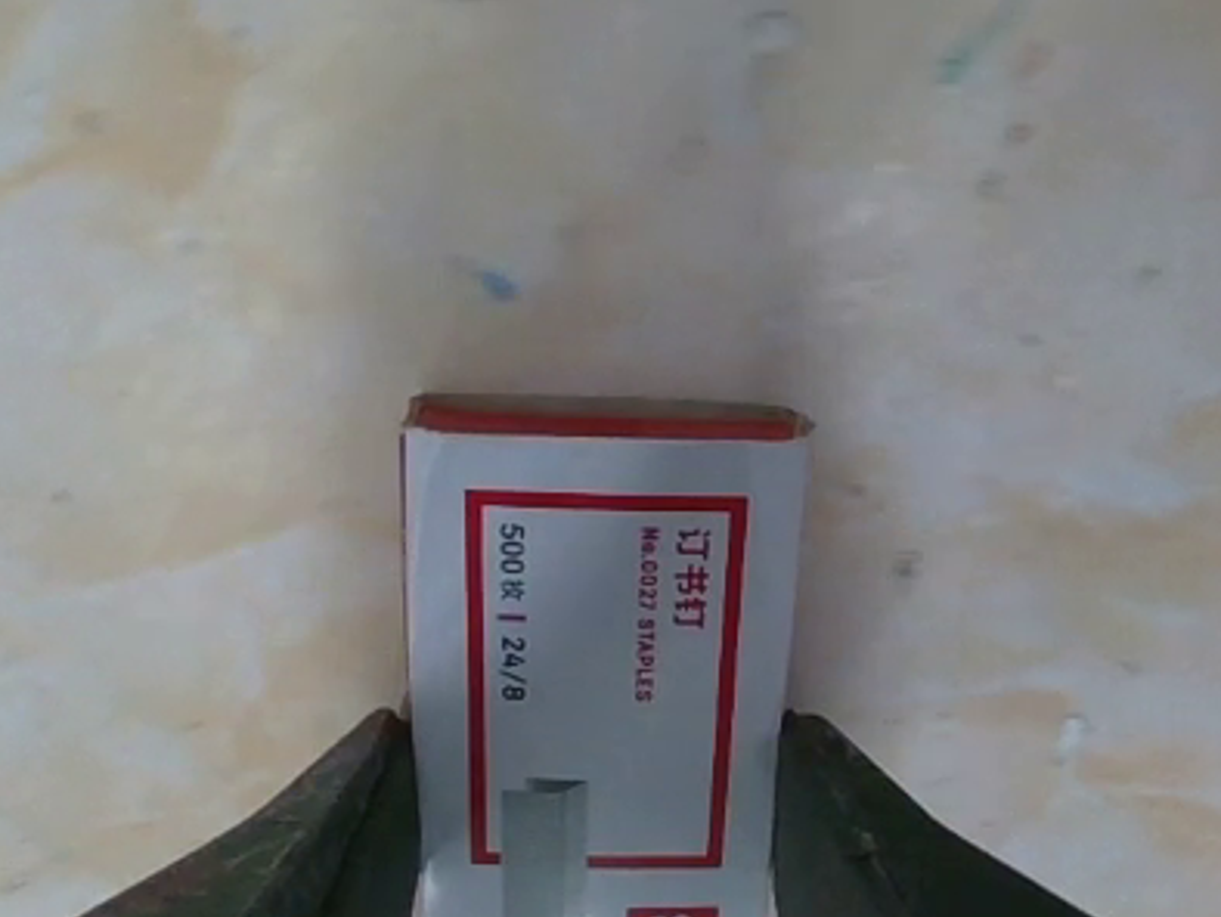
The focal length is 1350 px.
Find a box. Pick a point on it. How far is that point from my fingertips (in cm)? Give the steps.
Where the fingertips would meet: at (603, 736), depth ~ 14.9 cm
Box: at (596, 512), depth ~ 12.9 cm
Ahead = object depth - fingertip depth = 12.9 - 14.9 = -2.0 cm
Right of the fingertips ~ 0.0 cm
Down from the fingertips ~ -2.4 cm
Total distance = sqrt(ahead**2 + right**2 + down**2) = sqrt((-2.0)**2 + 0.0**2 + (-2.4)**2) = 3.1 cm
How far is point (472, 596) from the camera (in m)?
0.13
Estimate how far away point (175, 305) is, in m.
0.13
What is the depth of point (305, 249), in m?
0.13
